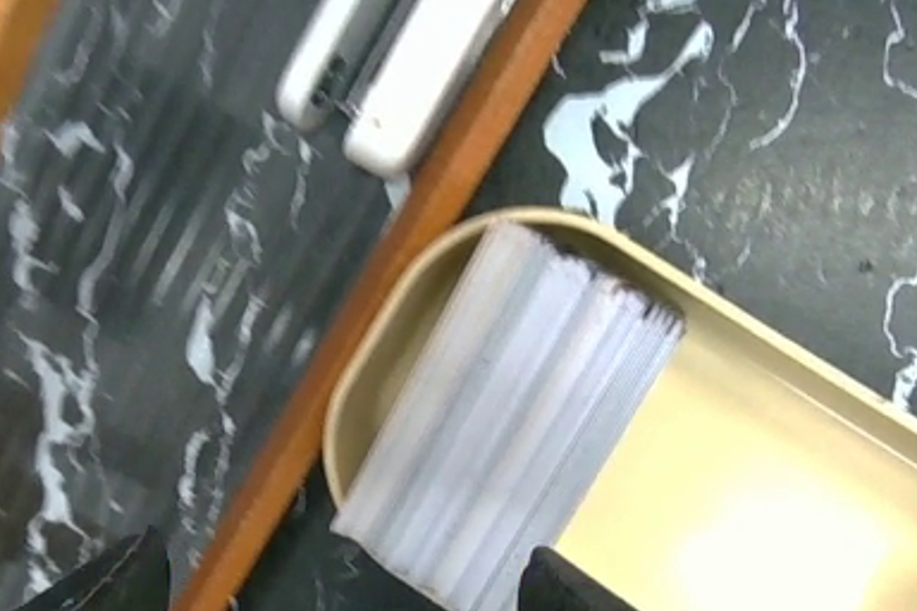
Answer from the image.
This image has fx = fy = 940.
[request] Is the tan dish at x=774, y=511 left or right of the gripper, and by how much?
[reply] 4.6 inches to the right
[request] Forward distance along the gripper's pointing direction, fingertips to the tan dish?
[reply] ~2.7 inches
